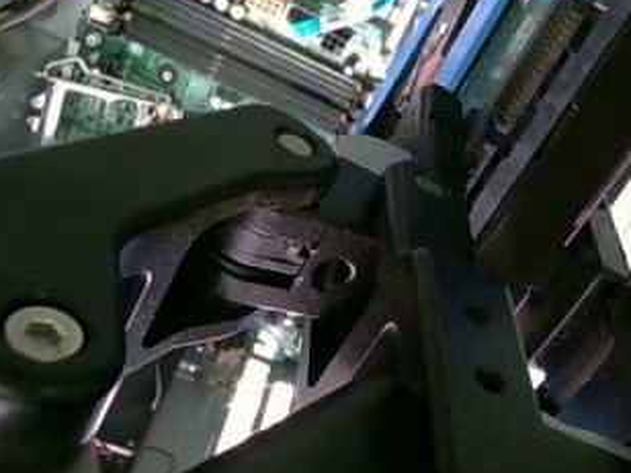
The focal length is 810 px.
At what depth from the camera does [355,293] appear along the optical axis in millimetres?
118

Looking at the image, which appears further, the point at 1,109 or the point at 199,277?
the point at 1,109

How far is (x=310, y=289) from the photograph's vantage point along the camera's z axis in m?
0.119

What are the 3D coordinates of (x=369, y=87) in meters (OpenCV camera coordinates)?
(0.030, -0.082, 0.446)

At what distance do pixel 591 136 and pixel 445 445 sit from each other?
6.3 cm

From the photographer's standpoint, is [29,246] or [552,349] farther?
[552,349]

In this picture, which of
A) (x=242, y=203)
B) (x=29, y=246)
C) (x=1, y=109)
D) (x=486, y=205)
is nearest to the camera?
(x=29, y=246)

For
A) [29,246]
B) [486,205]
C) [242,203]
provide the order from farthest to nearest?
[486,205], [242,203], [29,246]

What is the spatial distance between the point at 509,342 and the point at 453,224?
0.026 metres

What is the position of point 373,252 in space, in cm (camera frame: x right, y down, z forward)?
(0.8, 0.2, 11.5)

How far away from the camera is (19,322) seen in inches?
2.87

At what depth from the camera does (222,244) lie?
110mm

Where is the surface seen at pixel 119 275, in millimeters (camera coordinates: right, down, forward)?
(-18, 4, 82)

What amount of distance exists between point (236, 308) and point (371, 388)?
0.035m

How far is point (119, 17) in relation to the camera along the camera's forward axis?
1.475 ft

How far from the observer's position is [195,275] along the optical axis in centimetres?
11.3

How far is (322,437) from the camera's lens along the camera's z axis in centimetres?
7.8

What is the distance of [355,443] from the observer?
0.078 meters

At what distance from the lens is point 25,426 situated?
70mm

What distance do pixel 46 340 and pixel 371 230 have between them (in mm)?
53

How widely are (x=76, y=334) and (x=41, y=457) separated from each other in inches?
0.42

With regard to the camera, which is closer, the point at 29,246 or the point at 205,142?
the point at 29,246

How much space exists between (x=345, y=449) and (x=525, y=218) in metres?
0.060
